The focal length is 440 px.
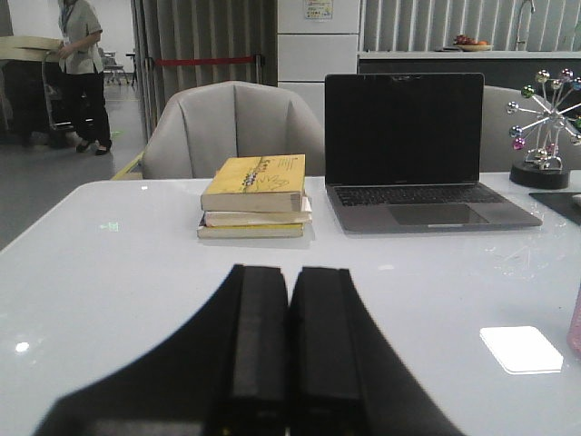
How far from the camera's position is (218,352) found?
7.9 centimetres

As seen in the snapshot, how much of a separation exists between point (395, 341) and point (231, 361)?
37.9cm

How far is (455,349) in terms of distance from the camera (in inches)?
16.30

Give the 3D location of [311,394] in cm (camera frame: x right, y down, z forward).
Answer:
(0.3, 3.1, 7.0)

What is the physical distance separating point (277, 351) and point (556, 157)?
0.950 m

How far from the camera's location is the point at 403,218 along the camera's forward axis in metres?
0.690

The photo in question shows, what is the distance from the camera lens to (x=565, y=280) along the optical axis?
53.1 centimetres

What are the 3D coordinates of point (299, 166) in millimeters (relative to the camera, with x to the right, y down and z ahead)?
(13, -53, 753)

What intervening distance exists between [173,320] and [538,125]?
0.765 meters

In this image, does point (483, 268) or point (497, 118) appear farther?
point (497, 118)

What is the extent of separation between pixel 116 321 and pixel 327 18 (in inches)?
118.54

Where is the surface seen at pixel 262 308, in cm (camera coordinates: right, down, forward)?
(-0.6, 2.4, 9.7)

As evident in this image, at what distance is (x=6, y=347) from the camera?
1.379ft

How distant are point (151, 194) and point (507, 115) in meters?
0.827

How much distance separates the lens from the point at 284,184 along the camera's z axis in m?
0.660

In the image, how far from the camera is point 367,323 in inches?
3.62

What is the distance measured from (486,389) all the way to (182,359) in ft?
1.192

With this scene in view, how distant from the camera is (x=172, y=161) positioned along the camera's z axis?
3.593 feet

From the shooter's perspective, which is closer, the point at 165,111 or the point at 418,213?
the point at 418,213

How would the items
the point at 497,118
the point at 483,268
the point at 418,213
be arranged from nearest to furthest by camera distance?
the point at 483,268 → the point at 418,213 → the point at 497,118

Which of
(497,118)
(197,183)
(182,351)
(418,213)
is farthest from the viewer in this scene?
(497,118)

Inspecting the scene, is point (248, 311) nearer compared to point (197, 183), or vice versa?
point (248, 311)

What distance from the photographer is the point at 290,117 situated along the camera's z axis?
3.879ft
